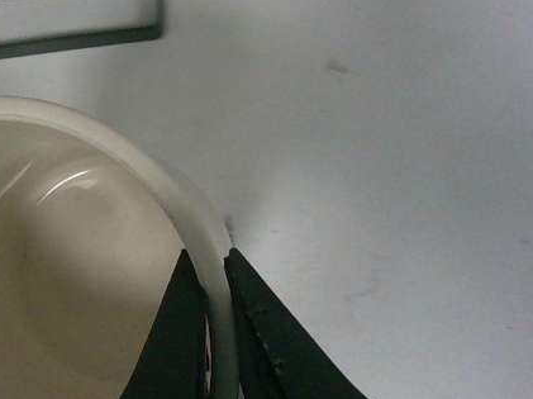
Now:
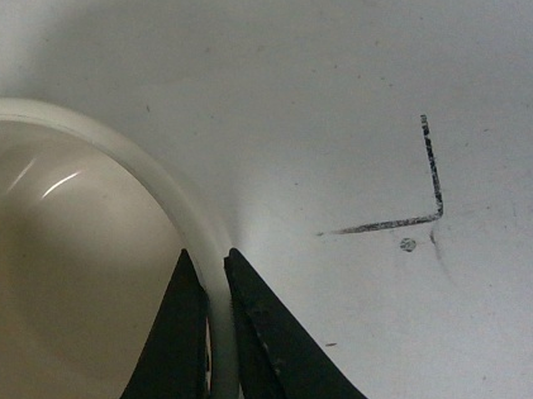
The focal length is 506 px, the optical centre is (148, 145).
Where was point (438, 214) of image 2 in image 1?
hidden
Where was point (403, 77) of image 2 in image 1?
[216, 183]
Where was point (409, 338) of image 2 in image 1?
hidden
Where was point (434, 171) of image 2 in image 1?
hidden
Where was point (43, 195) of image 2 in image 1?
moved
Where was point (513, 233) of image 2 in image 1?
hidden
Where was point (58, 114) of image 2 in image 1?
moved
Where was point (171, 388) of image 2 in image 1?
on the gripper
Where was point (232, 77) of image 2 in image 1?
hidden
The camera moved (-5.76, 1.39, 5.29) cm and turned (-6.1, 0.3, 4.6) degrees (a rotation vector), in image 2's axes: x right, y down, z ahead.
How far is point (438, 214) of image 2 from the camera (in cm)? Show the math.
Match in image 1: hidden, so can't triangulate
Depth ≈ 16.7 cm
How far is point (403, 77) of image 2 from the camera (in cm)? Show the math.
Match in image 1: (216, 183)
Lens distortion: small
With the camera's turn undone = (216, 183) rotated by (6.1, -0.3, -4.6) degrees = (214, 124)
Shift in x = 214 - 403 = -189 px
Pixels from centre = 214 - 148 = 66 px
Depth = (focal length * move right - pixels from centre * move ahead) / shift = (506 * (-5.76) - 66 * 5.29) / (-189) = (-2914.56 - 349.14) / (-189) = -3263.7 / (-189) = 17.3 cm
